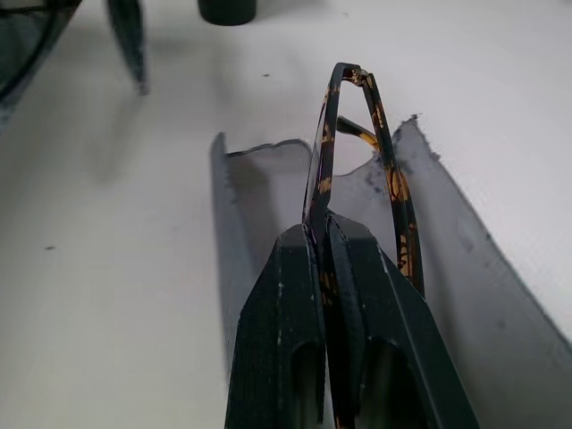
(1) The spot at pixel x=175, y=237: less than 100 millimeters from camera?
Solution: nope
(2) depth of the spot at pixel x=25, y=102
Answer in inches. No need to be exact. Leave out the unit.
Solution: 9
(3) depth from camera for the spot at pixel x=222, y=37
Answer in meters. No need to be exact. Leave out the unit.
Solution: 0.32
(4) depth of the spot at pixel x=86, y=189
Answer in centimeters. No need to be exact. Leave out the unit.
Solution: 19
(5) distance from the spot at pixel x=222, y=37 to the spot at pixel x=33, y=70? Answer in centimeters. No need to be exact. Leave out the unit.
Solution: 15
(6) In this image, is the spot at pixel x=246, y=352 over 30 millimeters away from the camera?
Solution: yep
